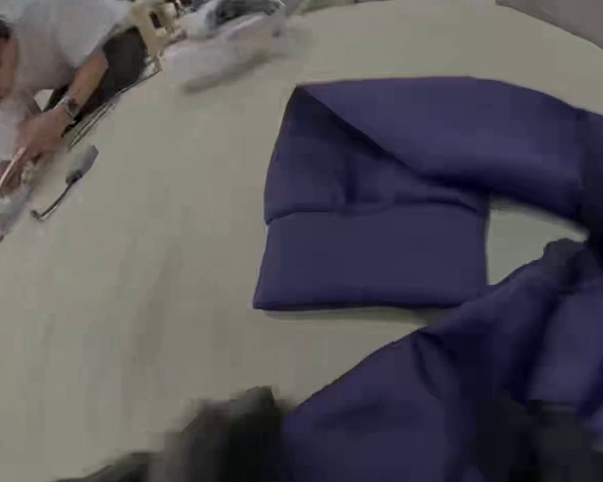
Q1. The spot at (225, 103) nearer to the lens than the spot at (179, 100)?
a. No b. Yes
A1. b

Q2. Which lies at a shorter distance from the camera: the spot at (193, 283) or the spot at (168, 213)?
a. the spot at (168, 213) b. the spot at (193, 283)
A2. b

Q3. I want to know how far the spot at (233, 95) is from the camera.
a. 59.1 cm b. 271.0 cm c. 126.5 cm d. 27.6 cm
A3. d

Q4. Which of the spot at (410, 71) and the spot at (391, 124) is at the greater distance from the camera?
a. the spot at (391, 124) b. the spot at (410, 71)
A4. b

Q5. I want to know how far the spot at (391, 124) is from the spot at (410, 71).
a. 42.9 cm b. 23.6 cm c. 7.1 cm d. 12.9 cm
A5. d

